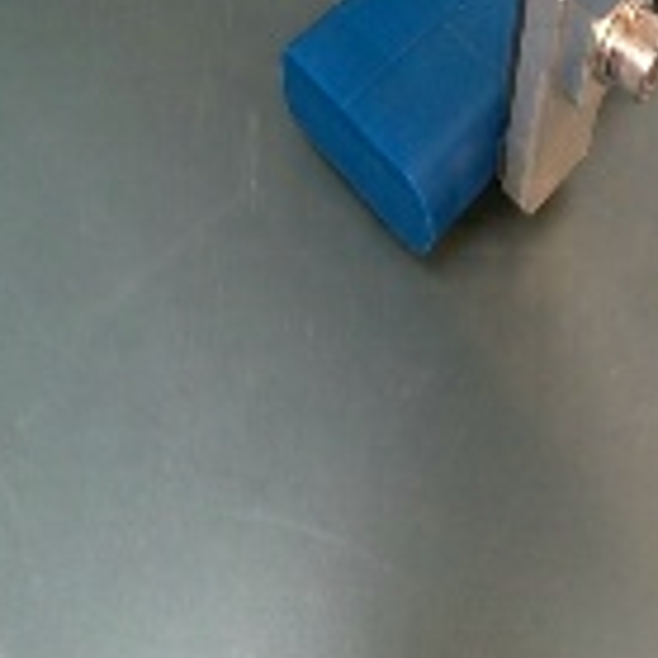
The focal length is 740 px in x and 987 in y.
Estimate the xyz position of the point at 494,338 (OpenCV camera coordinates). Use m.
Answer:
(0.030, 0.001, 0.132)

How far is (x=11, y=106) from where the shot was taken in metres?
0.158

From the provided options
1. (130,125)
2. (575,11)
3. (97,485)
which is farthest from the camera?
(130,125)

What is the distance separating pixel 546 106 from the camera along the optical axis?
118mm

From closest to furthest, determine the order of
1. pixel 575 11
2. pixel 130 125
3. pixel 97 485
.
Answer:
pixel 575 11 → pixel 97 485 → pixel 130 125

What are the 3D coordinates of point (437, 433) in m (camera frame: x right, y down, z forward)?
(0.018, 0.013, 0.126)

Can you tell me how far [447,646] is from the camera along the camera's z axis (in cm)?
11.3

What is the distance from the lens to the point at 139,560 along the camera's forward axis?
0.121m

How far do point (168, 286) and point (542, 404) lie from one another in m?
0.069

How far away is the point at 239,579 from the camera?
119mm

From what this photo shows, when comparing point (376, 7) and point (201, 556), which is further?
point (376, 7)

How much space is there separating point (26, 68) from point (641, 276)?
13.1cm

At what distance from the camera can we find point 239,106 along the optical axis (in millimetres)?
155

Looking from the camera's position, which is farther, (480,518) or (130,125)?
(130,125)

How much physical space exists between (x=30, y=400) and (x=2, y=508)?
14 millimetres

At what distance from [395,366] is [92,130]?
0.073 m

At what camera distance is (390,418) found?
12.7cm

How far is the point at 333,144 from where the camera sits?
5.58 inches

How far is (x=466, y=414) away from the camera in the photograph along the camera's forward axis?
0.127 metres

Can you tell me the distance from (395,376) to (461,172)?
1.20 inches

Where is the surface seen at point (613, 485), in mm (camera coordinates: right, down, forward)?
(47, 19, 120)
